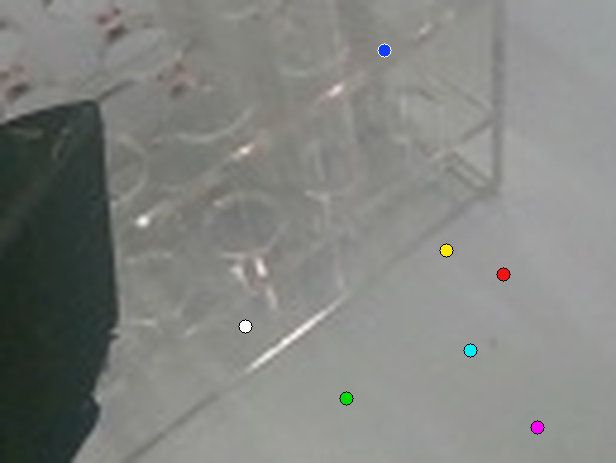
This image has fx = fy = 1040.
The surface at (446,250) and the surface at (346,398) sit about 4.6 centimeters from each other.
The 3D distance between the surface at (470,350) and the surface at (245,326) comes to 5.2 centimeters.
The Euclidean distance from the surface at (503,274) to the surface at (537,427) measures 4.1 centimeters.
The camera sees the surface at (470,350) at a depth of 23.9 centimeters.
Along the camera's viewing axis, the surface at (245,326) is 24.4 centimeters out.
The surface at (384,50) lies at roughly 20.4 centimeters from the camera.
